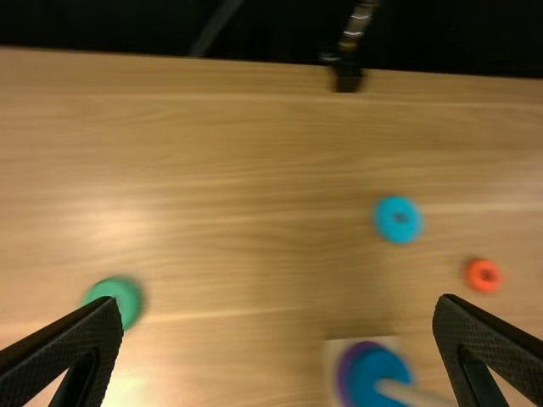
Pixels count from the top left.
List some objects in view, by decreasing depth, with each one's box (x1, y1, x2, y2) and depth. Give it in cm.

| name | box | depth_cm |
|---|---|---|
| blue ring | [374, 196, 423, 244] | 42.0 |
| green ring | [83, 276, 143, 331] | 34.1 |
| blue ring | [346, 348, 414, 407] | 31.6 |

